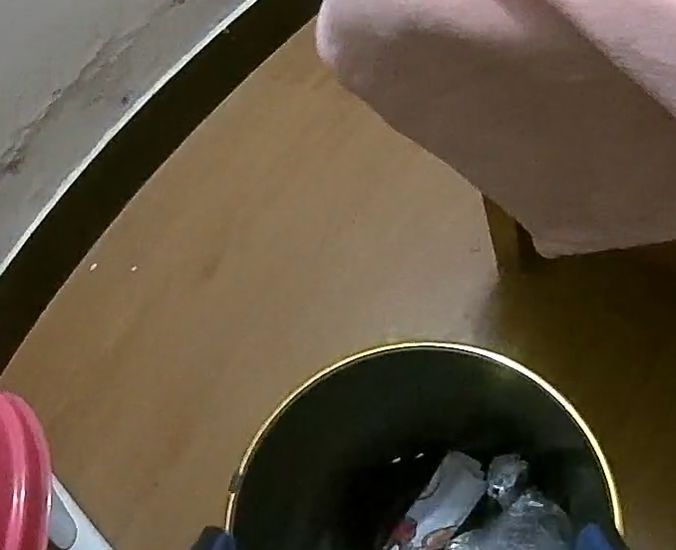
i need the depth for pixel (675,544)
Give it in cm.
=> 44.9 cm
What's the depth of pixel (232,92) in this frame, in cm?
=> 97.9 cm
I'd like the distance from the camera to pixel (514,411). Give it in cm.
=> 40.1 cm
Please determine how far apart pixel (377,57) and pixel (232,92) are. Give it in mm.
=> 715 mm
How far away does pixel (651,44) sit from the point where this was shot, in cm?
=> 21.0 cm
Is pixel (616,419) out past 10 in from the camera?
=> Yes
